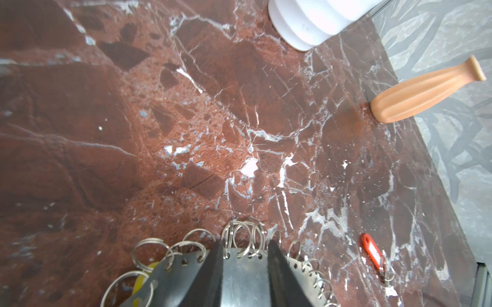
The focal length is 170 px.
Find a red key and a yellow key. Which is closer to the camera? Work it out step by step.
Red key: pixel (372, 253), depth ~ 21.4 cm
Yellow key: pixel (140, 282), depth ~ 9.7 cm
Depths: 9.7 < 21.4
Answer: yellow key
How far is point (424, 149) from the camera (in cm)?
44.5
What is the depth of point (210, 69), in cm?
16.8
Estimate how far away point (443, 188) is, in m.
0.439
